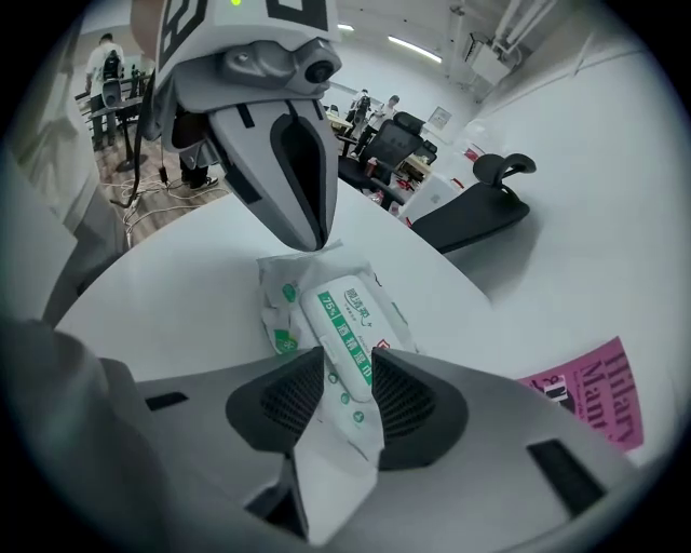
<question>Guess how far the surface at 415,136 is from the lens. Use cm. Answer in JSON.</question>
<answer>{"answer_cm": 124.8}</answer>
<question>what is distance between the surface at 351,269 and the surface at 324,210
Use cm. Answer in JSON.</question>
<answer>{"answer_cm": 6.9}</answer>
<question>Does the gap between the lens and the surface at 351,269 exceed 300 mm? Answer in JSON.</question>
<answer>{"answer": false}</answer>
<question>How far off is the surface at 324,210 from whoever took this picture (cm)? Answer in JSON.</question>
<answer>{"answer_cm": 11.8}</answer>
